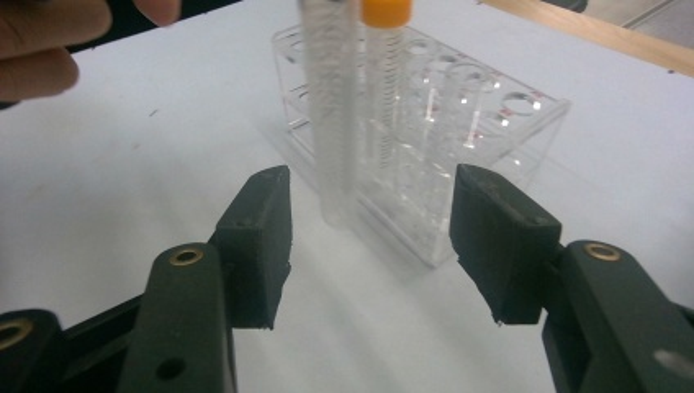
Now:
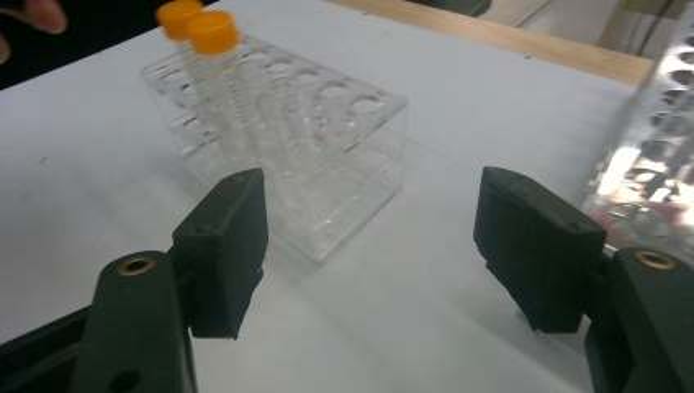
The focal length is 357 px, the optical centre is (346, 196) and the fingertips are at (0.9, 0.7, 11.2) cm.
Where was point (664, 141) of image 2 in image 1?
out of view
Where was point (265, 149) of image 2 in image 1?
[404, 136]
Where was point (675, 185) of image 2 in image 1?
out of view
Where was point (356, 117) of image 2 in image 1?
[510, 116]
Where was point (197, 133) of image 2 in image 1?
[309, 107]
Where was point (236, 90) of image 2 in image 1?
[391, 70]
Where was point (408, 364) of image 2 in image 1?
out of view
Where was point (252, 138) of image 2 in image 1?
[390, 122]
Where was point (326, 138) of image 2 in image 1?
[480, 134]
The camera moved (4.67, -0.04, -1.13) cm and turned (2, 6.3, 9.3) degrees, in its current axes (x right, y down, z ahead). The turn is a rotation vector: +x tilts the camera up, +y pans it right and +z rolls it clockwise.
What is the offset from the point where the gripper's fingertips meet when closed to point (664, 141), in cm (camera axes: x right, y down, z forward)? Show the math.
In image 1: out of view, so can't triangulate
Estimated depth ~ 15.6 cm
Right of the camera ~ 14.1 cm
Down from the camera ~ -2.4 cm
Offset = (right, down, depth) - fingertips = (14.1, -2.4, 15.6) - (0.9, 0.7, 11.2) = (13.2, -3.1, 4.4) cm
Between the fingers? no
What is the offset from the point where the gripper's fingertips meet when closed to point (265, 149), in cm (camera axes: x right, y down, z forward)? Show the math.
In image 1: (404, 136)
Lens distortion: small
Without the rotation = (404, 136) rotated by (-2, -6.3, -9.3) degrees = (355, 144)
Shift in x = 355 - 265 = 90 px
Pixels from centre = 355 - 346 = 9 px
Depth = (focal length * move right - pixels from centre * move ahead) / shift = (357 * 4.67 - 9 * (-1.13)) / 90 = (1667.19 - (-10.17)) / 90 = 1677.36 / 90 = 18.6 cm
Right of the camera = (x - centre x) * depth / focal length = (265 - 346) * 18.6 / 357 = -4.2 cm
Down from the camera = (y - centre y) * depth / focal length = (149 - 196) * 18.6 / 357 = -2.4 cm
Offset = (right, down, depth) - fingertips = (-4.2, -2.4, 18.6) - (0.9, 0.7, 11.2) = (-5.1, -3.1, 7.4) cm
Between the fingers? no
